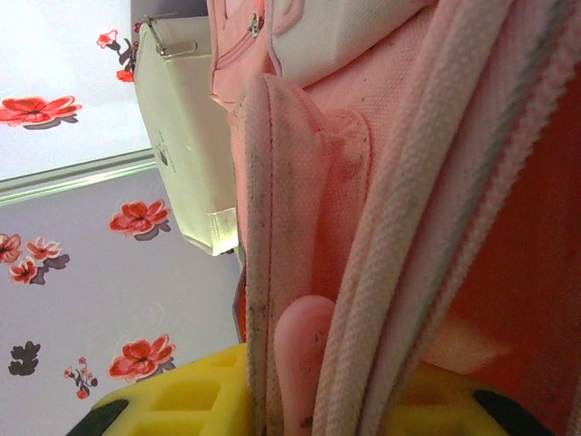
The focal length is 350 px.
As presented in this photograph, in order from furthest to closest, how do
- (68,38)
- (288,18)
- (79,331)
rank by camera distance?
(79,331) → (68,38) → (288,18)

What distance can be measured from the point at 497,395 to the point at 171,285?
2.360 ft

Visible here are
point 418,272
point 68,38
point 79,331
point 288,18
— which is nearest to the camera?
point 418,272

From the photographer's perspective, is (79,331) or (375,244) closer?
(375,244)

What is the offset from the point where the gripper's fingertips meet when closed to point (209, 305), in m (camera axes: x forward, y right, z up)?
(0.635, -0.175, -0.143)

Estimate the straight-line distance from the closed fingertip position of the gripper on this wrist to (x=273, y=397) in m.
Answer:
0.024

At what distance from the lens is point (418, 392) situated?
0.215 feet

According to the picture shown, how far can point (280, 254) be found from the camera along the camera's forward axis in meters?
0.073

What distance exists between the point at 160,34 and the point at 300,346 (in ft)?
1.189

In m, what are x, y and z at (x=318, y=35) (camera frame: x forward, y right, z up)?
(0.126, 0.009, 0.065)

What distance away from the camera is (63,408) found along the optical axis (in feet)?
1.990

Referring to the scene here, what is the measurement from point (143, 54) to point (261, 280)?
0.405 meters

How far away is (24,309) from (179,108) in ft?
1.756

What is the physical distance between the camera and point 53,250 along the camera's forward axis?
0.660 m

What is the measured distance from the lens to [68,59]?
434mm

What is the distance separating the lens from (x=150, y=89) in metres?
0.409

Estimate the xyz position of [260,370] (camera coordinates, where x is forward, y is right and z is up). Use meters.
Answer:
(0.070, -0.007, -0.030)

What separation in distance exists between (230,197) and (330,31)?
0.261 m

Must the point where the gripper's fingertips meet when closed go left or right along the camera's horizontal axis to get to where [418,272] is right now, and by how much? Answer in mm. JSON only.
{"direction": "right", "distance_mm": 19}

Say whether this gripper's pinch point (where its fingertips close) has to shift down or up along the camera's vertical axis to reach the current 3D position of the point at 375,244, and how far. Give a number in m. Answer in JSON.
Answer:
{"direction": "up", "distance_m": 0.032}

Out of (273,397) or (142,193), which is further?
(142,193)

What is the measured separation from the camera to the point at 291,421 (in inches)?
2.66

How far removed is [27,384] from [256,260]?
74.4cm

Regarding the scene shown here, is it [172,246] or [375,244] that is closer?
[375,244]

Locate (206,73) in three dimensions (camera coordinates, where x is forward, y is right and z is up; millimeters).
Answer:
(344, -85, 142)

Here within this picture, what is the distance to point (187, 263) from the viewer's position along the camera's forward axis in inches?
28.95

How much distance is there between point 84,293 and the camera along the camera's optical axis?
26.01 inches
